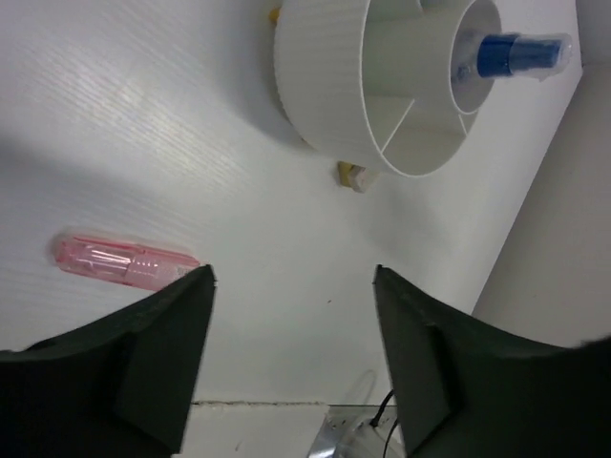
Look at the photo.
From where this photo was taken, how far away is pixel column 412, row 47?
approximately 20.1 cm

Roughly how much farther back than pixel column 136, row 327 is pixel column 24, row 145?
approximately 9.2 cm

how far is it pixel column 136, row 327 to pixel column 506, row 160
approximately 63.0 cm

